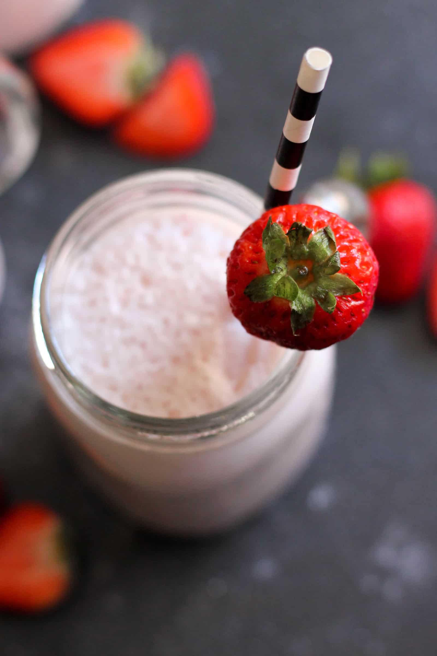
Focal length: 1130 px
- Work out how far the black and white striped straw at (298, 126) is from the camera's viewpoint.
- 27.1 centimeters
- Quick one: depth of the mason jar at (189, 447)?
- 31.2 centimeters
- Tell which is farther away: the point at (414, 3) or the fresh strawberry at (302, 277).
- the point at (414, 3)
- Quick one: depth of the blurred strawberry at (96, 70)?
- 42.9 centimeters
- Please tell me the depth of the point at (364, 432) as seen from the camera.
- 40.8 centimeters
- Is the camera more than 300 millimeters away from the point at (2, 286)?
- yes
